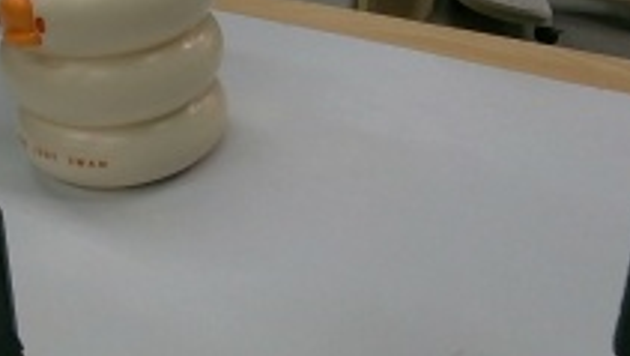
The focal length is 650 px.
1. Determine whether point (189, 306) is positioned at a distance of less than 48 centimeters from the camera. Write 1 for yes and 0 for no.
1
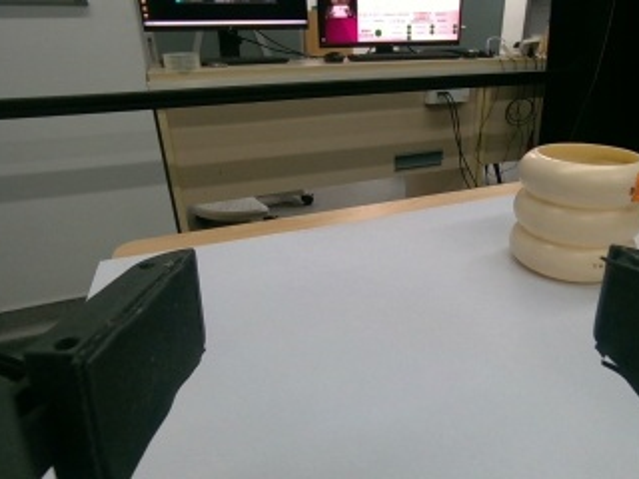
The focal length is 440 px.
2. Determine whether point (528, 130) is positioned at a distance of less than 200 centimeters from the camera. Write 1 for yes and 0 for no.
1
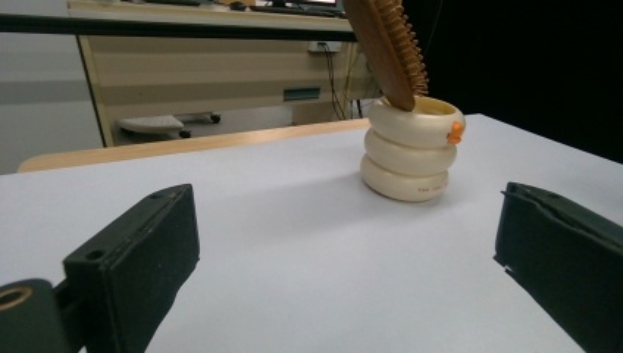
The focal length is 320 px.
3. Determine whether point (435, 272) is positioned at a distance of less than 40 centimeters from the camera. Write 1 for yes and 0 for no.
1
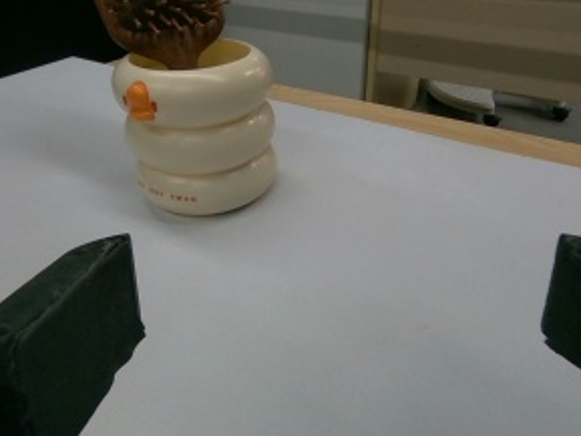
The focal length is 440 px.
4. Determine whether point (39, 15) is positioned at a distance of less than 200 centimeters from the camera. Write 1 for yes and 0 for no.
1
